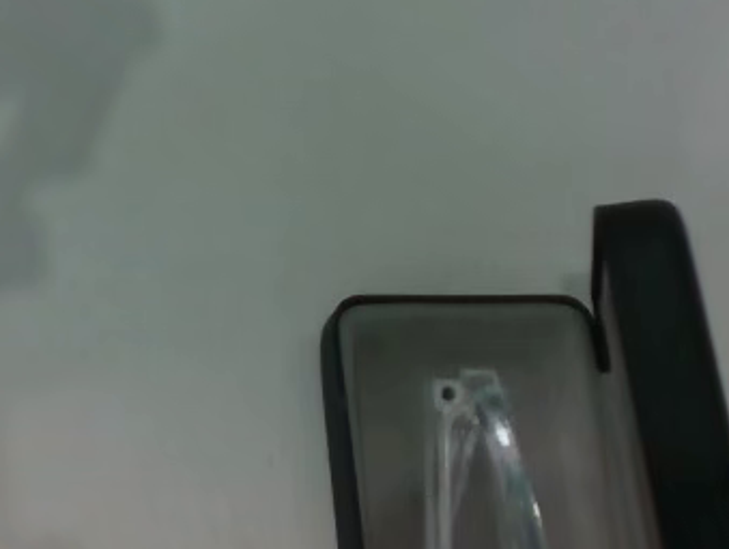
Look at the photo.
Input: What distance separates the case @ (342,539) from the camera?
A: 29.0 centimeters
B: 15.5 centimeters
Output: A
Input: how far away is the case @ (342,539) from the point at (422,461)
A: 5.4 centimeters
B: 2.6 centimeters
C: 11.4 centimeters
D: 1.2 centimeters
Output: B
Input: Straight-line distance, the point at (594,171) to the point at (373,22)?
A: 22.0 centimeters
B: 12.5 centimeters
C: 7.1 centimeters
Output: C
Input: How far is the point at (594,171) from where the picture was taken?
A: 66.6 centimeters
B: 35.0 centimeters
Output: B
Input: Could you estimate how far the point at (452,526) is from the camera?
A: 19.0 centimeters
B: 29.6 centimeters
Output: B
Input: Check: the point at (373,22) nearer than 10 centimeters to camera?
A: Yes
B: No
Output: B
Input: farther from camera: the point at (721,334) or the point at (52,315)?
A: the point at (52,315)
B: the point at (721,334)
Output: B
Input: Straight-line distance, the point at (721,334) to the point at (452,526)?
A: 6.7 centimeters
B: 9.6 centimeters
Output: B
